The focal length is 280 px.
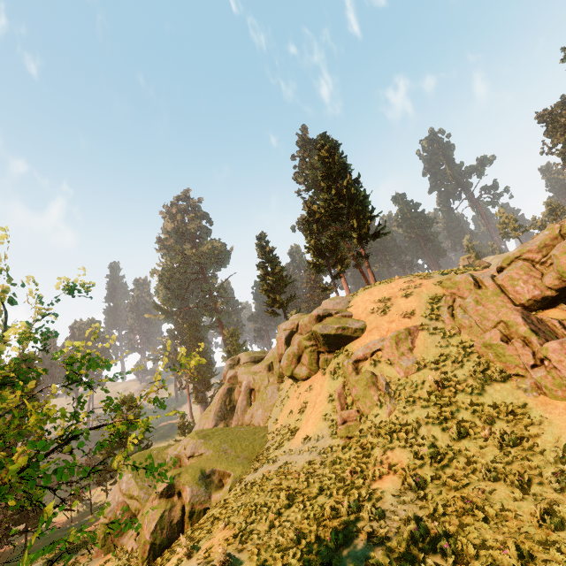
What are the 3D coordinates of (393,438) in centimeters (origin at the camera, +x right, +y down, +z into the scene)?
(443, 624, 1138)

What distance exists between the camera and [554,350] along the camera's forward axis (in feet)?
30.2

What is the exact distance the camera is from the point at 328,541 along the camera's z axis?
8.20 m

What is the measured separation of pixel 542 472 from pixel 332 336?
10.7 meters

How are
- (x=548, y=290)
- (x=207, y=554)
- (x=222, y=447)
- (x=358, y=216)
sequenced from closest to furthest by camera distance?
(x=207, y=554) < (x=548, y=290) < (x=222, y=447) < (x=358, y=216)

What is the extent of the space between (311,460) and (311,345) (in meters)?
7.12

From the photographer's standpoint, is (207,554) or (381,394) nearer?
(207,554)

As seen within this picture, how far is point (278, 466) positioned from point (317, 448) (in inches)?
91.2

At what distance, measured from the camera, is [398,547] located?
7398 mm

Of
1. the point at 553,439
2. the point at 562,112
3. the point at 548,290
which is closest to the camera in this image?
the point at 553,439

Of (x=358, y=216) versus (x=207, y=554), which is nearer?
(x=207, y=554)

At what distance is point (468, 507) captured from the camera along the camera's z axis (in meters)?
7.59

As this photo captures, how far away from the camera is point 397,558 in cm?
711

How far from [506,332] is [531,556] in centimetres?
757

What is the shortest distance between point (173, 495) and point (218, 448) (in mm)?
3516

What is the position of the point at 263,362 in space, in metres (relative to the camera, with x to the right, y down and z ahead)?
(-2.24, 8.91, 31.84)

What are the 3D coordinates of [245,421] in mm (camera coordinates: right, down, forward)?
(-3476, 12800, 26172)

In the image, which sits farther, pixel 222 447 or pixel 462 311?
pixel 222 447

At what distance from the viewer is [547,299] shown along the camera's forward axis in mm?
12078

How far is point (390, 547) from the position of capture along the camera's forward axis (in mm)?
7445

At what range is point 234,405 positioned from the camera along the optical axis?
103 feet

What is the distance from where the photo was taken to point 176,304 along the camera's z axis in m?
79.1

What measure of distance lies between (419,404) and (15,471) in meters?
12.4
